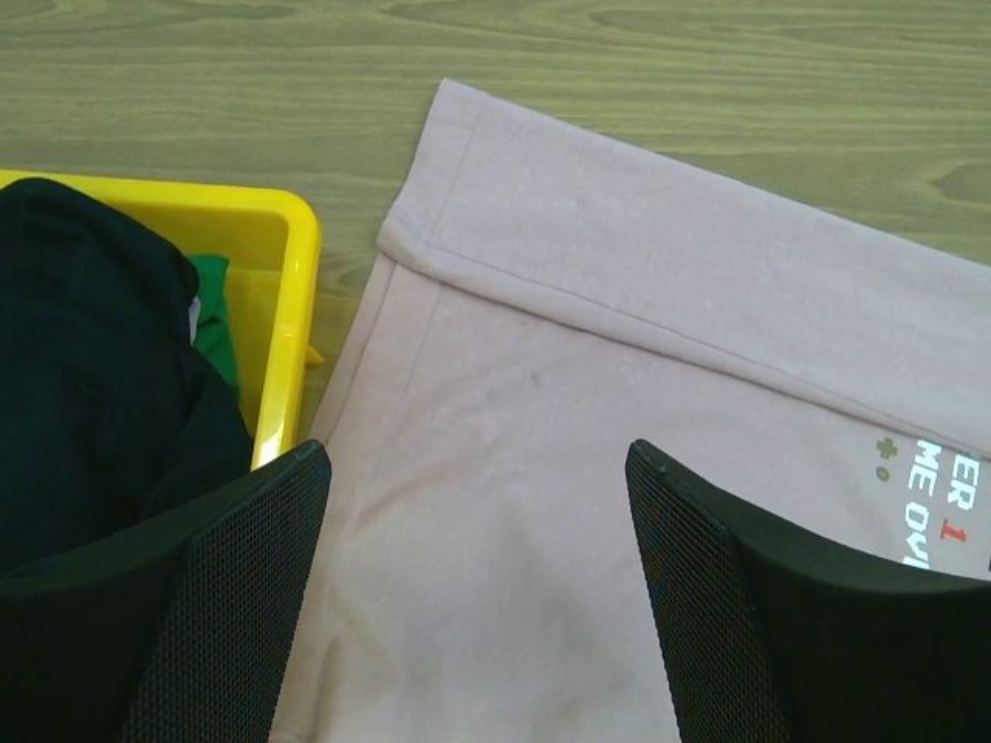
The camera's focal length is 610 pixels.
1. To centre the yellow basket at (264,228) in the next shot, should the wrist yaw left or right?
left
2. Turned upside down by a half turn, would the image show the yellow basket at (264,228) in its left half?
no
